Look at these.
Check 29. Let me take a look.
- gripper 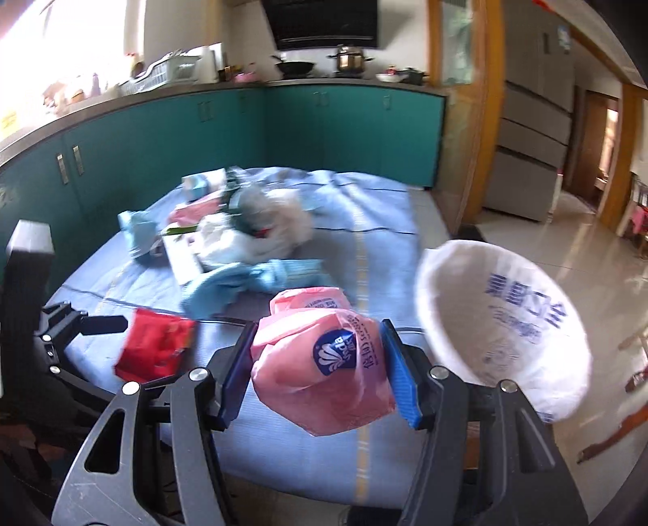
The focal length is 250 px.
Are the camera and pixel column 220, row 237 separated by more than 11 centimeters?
yes
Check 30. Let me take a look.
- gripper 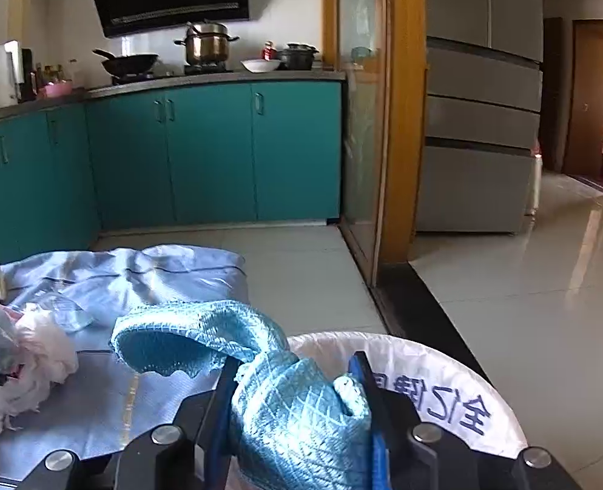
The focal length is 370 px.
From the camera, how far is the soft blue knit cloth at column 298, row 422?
8.2 centimeters
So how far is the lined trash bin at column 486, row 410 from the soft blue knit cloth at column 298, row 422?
30.4 centimeters
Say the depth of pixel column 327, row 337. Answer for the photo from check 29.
9.3 centimeters
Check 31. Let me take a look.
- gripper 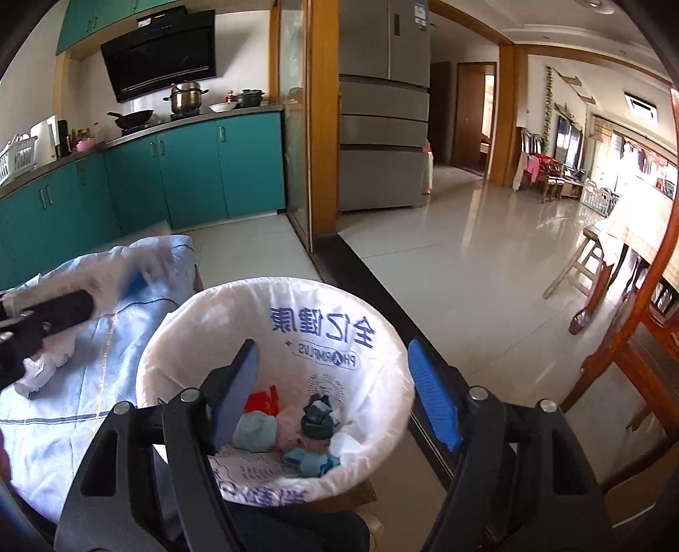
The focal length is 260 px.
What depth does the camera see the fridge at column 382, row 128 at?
155.7 centimeters
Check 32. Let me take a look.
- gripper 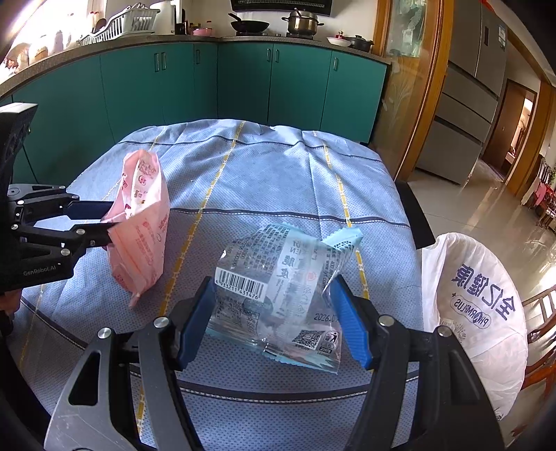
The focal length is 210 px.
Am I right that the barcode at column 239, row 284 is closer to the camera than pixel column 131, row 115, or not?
yes
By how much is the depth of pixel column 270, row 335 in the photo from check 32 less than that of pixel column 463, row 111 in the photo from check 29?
93.8 centimeters
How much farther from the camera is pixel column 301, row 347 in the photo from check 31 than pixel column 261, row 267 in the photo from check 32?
26.9 centimeters
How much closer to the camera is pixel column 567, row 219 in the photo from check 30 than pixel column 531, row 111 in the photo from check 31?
36.7 centimeters
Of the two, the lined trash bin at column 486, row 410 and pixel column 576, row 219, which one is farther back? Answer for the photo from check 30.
pixel column 576, row 219
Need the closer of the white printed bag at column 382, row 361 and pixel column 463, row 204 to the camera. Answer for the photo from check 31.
the white printed bag at column 382, row 361
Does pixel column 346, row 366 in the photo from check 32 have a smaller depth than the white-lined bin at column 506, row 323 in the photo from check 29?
yes
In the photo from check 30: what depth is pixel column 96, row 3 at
157.3 centimeters
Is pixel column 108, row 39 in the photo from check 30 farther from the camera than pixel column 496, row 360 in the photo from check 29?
yes
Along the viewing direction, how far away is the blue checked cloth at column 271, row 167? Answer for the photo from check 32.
28.5 centimeters
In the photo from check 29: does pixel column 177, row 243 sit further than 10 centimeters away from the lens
yes
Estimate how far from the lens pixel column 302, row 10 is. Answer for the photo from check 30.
192.9 centimeters
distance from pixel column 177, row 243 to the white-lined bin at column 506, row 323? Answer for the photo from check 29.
49.6 centimeters
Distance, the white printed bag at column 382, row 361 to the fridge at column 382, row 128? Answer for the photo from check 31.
170.8 centimeters
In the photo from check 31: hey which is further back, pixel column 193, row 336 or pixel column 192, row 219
pixel column 192, row 219
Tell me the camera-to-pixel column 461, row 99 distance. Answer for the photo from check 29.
103.6 centimeters
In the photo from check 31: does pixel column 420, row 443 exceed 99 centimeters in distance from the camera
no
